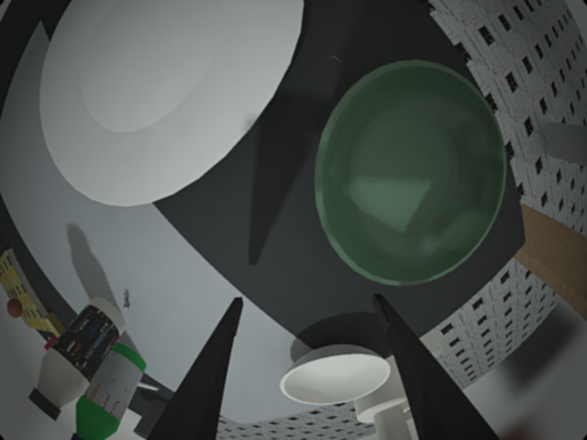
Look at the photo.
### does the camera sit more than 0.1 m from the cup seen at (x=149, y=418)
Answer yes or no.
yes

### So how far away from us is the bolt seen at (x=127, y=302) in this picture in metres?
Estimated at 0.159 m.

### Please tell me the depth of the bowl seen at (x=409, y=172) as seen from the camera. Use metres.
That's 0.120 m.

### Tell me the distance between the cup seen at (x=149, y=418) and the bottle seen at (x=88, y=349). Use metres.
I get 0.236 m.

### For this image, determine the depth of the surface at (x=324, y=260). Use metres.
Roughly 0.145 m.

